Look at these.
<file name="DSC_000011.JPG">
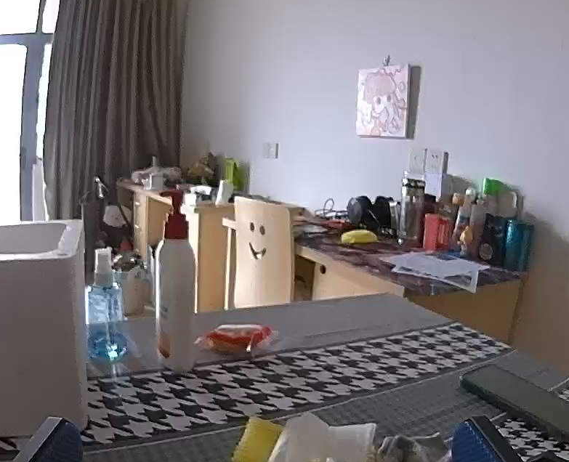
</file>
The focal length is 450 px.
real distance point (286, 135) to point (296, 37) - 54.6 cm
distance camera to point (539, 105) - 117.2 cm
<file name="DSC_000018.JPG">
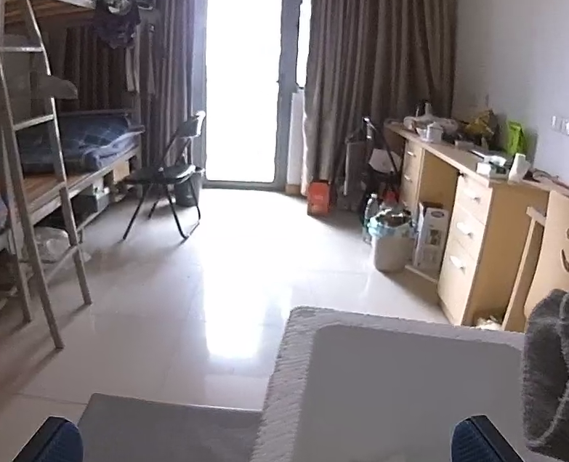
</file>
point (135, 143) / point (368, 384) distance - 326.8 cm
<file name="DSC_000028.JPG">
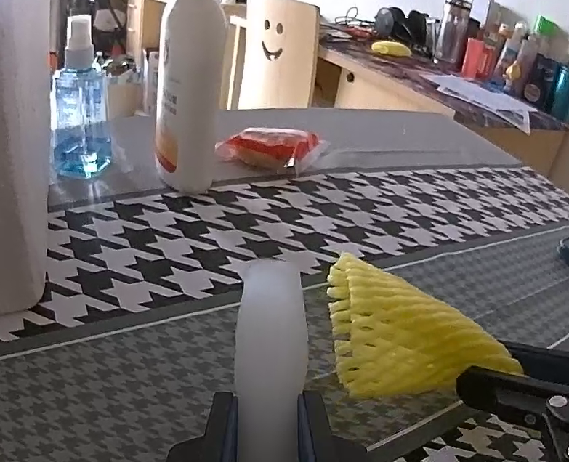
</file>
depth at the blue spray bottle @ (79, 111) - 30.1 cm
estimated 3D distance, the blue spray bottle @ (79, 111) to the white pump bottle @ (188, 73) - 9.2 cm
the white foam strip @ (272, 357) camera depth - 11.9 cm
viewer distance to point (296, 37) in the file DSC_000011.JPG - 226.1 cm
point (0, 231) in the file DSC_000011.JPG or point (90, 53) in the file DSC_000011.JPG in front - Point (0, 231) in the file DSC_000011.JPG
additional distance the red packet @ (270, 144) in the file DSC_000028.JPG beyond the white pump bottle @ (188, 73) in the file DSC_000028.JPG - 9.3 cm
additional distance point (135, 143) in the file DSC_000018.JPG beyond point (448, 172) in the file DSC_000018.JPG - 82.4 cm
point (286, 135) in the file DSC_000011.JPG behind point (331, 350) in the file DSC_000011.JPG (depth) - 181.4 cm
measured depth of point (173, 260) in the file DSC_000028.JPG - 26.1 cm
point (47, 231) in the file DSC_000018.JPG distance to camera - 204.5 cm
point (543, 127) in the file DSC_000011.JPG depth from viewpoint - 117.2 cm
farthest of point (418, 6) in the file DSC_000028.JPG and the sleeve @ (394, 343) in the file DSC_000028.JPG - Point (418, 6) in the file DSC_000028.JPG
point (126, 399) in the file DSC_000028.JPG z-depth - 17.6 cm
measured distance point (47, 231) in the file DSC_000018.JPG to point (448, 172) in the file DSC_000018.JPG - 216.8 cm
